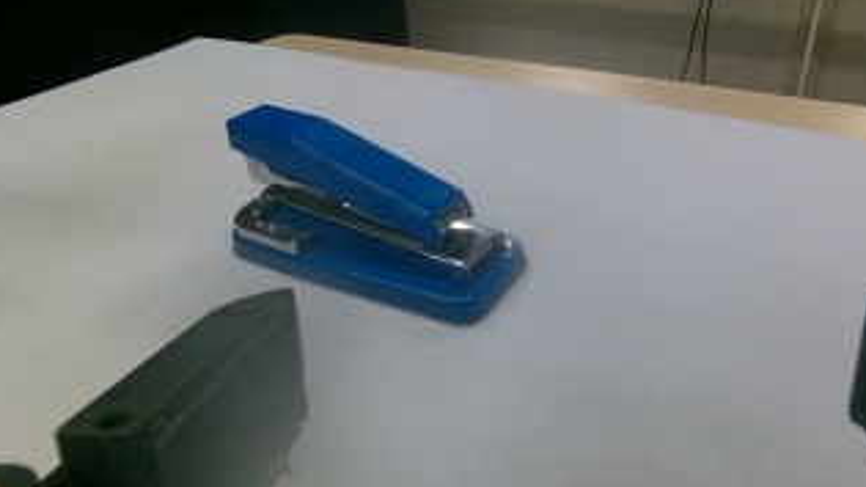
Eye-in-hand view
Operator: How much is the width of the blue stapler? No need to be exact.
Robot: 57 millimeters
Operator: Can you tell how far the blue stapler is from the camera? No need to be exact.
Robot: 245 millimeters
